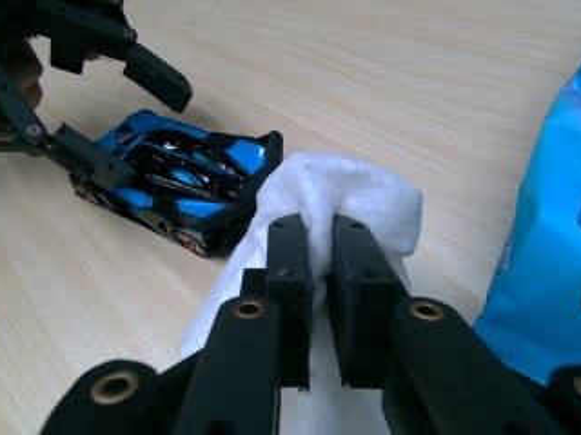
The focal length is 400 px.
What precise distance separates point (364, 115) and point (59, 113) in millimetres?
252

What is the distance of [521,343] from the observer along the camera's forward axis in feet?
0.417

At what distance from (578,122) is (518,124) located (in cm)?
7.5

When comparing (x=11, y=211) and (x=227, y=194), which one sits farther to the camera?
(x=11, y=211)

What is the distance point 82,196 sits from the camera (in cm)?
24.5

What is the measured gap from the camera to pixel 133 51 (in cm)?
21.6

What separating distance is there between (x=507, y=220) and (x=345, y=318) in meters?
0.139

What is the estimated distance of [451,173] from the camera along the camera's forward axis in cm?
20.6

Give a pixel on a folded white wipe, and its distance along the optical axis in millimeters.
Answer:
[345,193], 113 millimeters

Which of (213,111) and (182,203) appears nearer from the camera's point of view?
(182,203)

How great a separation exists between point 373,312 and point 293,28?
0.309m

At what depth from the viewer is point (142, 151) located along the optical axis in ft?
0.710

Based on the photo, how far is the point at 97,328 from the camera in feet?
0.621

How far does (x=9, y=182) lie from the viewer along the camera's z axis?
277mm

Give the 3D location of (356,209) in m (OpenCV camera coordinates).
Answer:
(0.019, -0.002, 0.112)

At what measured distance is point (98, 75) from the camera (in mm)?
348

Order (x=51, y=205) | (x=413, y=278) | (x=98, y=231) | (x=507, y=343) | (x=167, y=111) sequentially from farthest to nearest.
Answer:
(x=167, y=111), (x=51, y=205), (x=98, y=231), (x=413, y=278), (x=507, y=343)

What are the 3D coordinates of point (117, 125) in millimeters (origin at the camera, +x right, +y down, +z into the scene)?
(-119, -63, 266)
